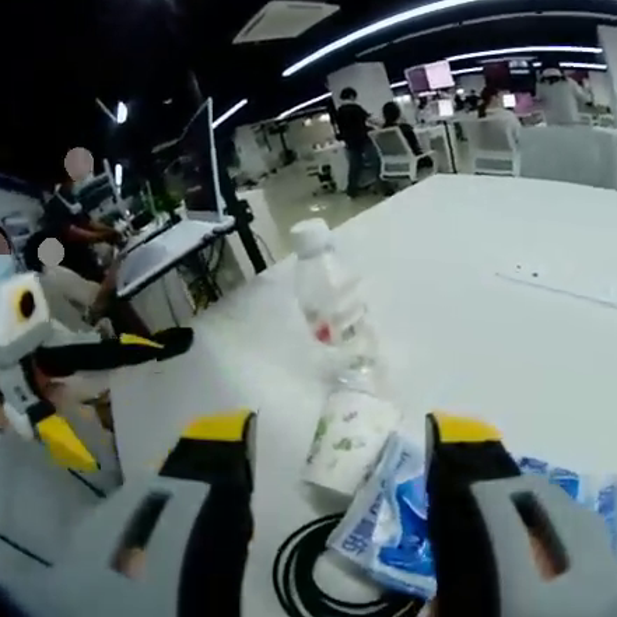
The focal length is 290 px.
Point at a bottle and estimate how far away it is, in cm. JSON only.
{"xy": [329, 288], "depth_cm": 25.3}
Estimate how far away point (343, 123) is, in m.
3.176
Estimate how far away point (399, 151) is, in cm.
261.6
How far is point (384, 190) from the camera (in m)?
3.748
